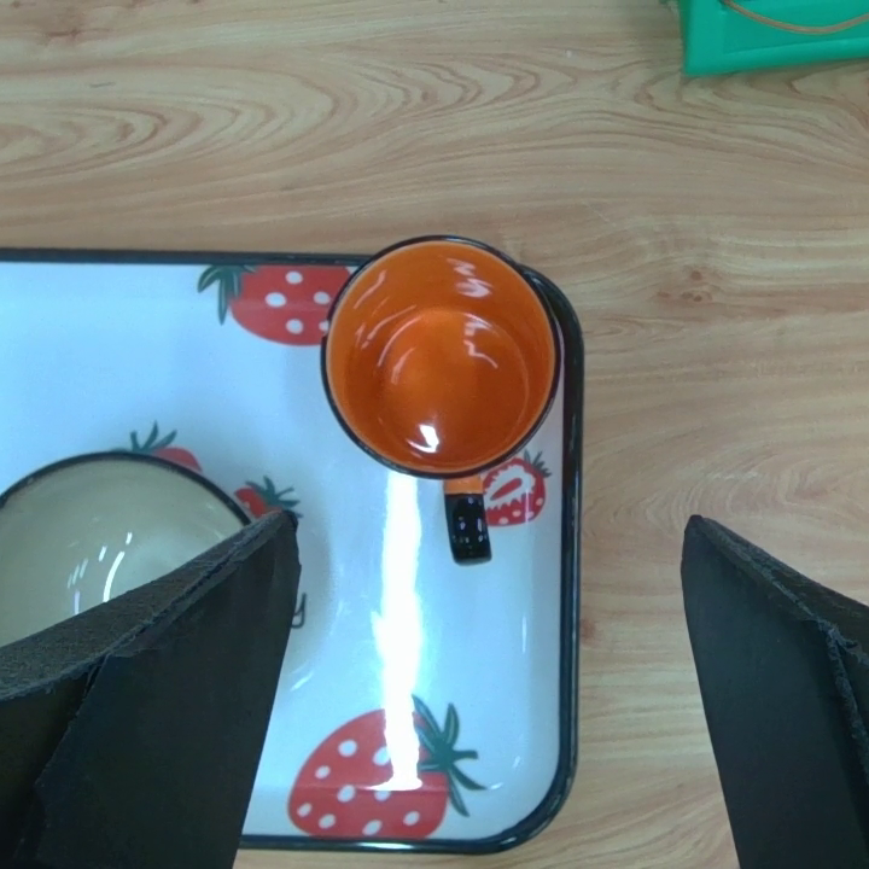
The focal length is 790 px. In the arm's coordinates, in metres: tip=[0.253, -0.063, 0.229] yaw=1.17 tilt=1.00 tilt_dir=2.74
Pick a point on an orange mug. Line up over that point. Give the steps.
Orange mug: at (442, 345)
Spot straight below the gripper: (493, 540)
Offset right in the picture ~ -0.025 m
Offset up in the picture ~ 0.089 m
Picture right, in the arm's axes = (cos(yaw), sin(yaw)) = (cos(1.17), sin(1.17)) = (0.390, 0.921)
Picture up, in the arm's axes = (-sin(yaw), cos(yaw)) = (-0.921, 0.390)
Move = offset right * picture right + offset up * picture up = -0.025 * (0.390, 0.921) + 0.089 * (-0.921, 0.390) = (-0.092, 0.012) m
New position = tip + move = (0.253, -0.063) + (-0.092, 0.012) = (0.161, -0.051) m
Length of the move = sqrt((-0.092)**2 + 0.012**2) = 0.093 m
Lined up to begin with (within 0.02 m)? 0.093 >= 0.02, so no
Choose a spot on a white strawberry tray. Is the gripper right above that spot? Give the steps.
White strawberry tray: at (7, 360)
Spot straight below the gripper: (493, 540)
Offset right in the picture ~ -0.232 m
Offset up in the picture ~ 0.082 m
Picture right, in the arm's axes = (cos(yaw), sin(yaw)) = (cos(1.17), sin(1.17)) = (0.390, 0.921)
Picture up, in the arm's axes = (-sin(yaw), cos(yaw)) = (-0.921, 0.390)
Move = offset right * picture right + offset up * picture up = -0.232 * (0.390, 0.921) + 0.082 * (-0.921, 0.390) = (-0.166, -0.182) m
New position = tip + move = (0.253, -0.063) + (-0.166, -0.182) = (0.087, -0.245) m
Length of the move = sqrt((-0.166)**2 + (-0.182)**2) = 0.246 m
Lined up (within 0.02 m)? 0.246 >= 0.02, so no
